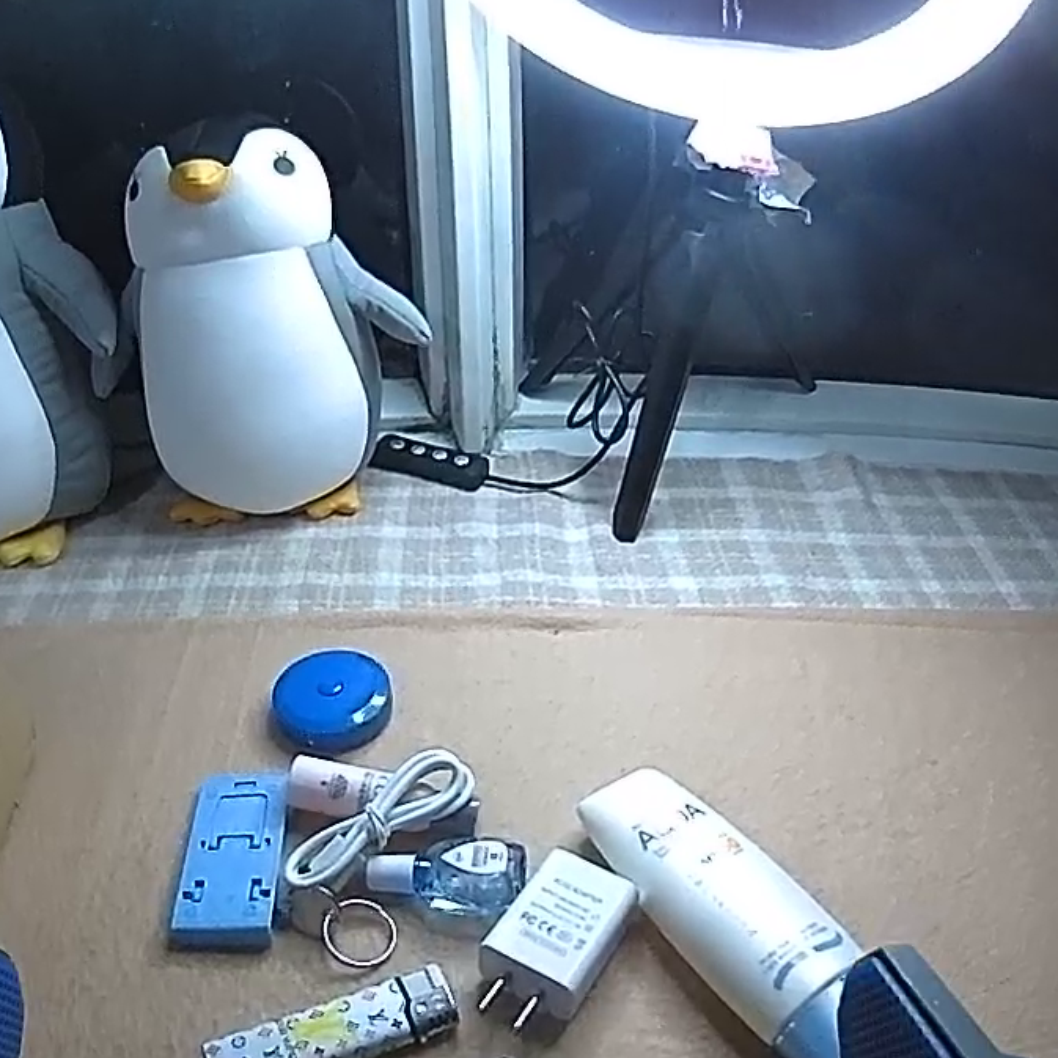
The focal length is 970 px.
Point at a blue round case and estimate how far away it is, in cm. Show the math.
Position in the image: (335, 700)
Edge pixels: (269, 704), (392, 704)
Size in pixels = 392 - 269 = 123 px
True size ≈ 5.0 cm
Depth = focal length · true size / size in pixels = 970 · 5.0 / 123 = 39.4 cm
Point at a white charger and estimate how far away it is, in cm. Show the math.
Position in the image: (554, 939)
Edge pixels: (503, 1014), (607, 869)
Size in pixels = √((607 - 503)² + (1014 - 869)²) = 178 px
True size ≈ 5.9 cm
Depth = focal length · true size / size in pixels = 970 · 5.9 / 178 = 32.2 cm
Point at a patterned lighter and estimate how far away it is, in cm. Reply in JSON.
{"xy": [329, 1041], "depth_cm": 28.7}
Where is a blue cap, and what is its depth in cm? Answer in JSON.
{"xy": [813, 1041], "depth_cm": 26.1}
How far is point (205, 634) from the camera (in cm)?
44.8
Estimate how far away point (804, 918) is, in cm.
28.9
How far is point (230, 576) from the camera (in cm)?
48.7
